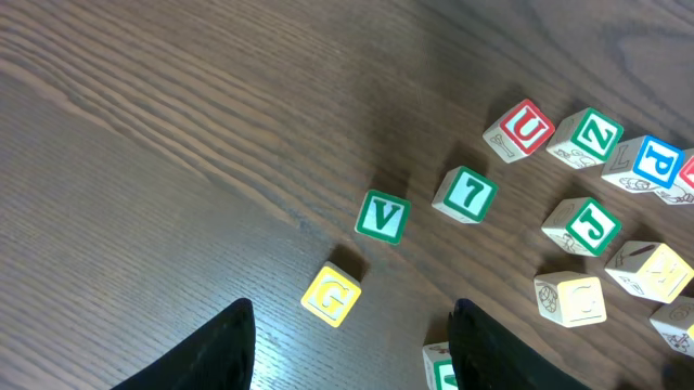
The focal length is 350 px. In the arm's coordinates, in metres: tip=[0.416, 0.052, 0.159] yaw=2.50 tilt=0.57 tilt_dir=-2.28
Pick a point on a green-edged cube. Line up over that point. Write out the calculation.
Green-edged cube: at (384, 212)
Going straight down, the gripper lands at: (337, 269)
Gap right in the image ≈ 0.030 m
Gap up in the image ≈ 0.038 m
Image right, in the arm's axes = (cos(yaw), sin(yaw)) = (cos(2.50), sin(2.50)) = (-0.801, 0.598)
Image up, in the arm's axes = (-sin(yaw), cos(yaw)) = (-0.598, -0.801)
Move = gap right × image right + gap up × image up = 0.030 × (-0.801, 0.598) + 0.038 × (-0.598, -0.801) = (-0.047, -0.012) m
Goal = tip + move = (0.416, 0.052) + (-0.047, -0.012) = (0.369, 0.040) m
Length of the move = √((-0.047)² + (-0.012)²) = 0.049 m
Lined up before moving (within 0.02 m)? 0.049 ≥ 0.02, so no
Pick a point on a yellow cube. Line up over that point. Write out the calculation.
Yellow cube: at (333, 293)
Going straight down, the gripper lands at: (337, 269)
Gap right in the image ≈ -0.002 m
Gap up in the image ≈ -0.014 m
Image right, in the arm's axes = (cos(yaw), sin(yaw)) = (cos(2.50), sin(2.50)) = (-0.801, 0.598)
Image up, in the arm's axes = (-sin(yaw), cos(yaw)) = (-0.598, -0.801)
Move = gap right × image right + gap up × image up = -0.002 × (-0.801, 0.598) + (-0.014) × (-0.598, -0.801) = (0.010, 0.010) m
Goal = tip + move = (0.416, 0.052) + (0.010, 0.010) = (0.426, 0.062) m
Length of the move = √(0.010² + 0.010²) = 0.014 m
Lined up before moving (within 0.02 m)? 0.014 < 0.02, so yes
